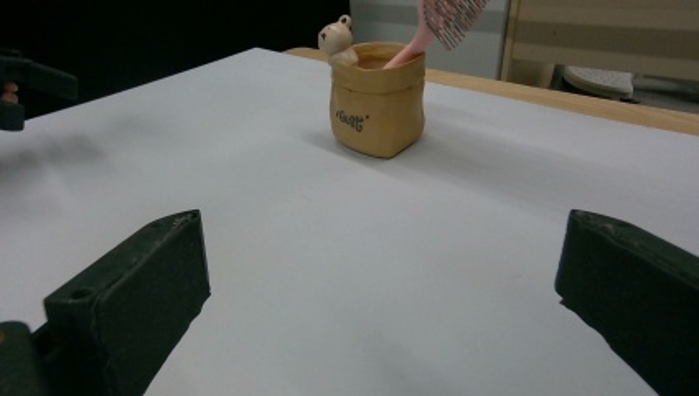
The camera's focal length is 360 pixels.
The pot at (378, 99) has a depth from the camera of 27.5 cm.
Of the spot at pixel (394, 174) and the spot at pixel (671, 51), the one nearer the lens is the spot at pixel (394, 174).
The picture puts the spot at pixel (408, 103) at a depth of 28.4 cm.
Along the camera's viewing axis, the spot at pixel (518, 51) is 133.2 cm out.
Taking depth into account, the spot at pixel (619, 210) and the pot at (378, 99) are 17.8 cm apart.
The camera is separated from the spot at pixel (327, 32) by 27.7 cm.
